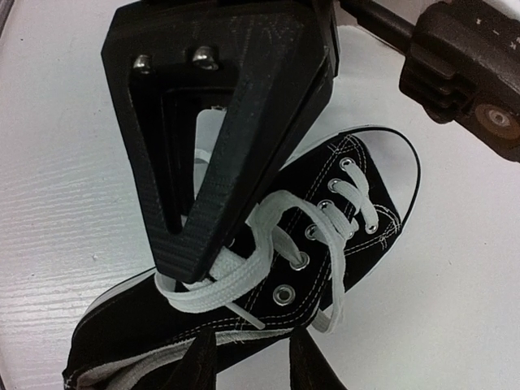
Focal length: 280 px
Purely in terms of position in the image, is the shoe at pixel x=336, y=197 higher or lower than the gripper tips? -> Higher.
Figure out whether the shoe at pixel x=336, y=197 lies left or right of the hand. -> Right.
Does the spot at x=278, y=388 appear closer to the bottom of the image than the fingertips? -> Yes.
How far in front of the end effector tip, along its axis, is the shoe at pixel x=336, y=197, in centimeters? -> 6.8 centimeters.
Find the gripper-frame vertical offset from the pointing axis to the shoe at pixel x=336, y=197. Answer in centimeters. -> Up 2.2 centimeters.
